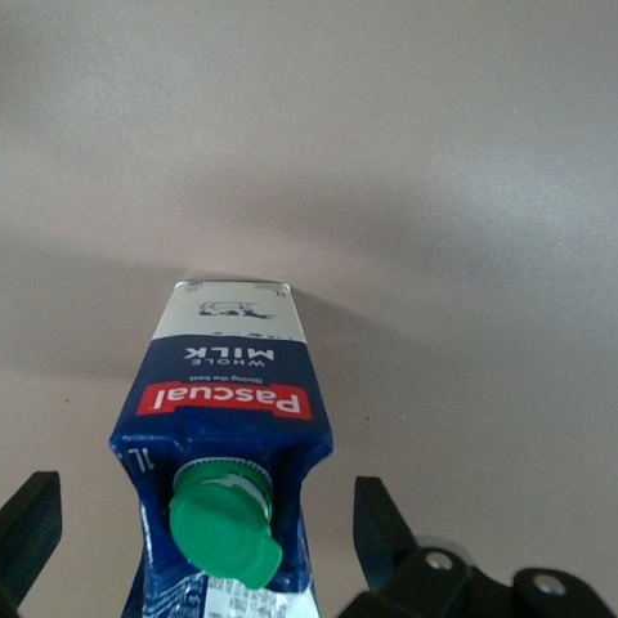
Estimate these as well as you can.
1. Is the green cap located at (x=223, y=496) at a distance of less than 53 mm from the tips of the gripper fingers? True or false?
True.
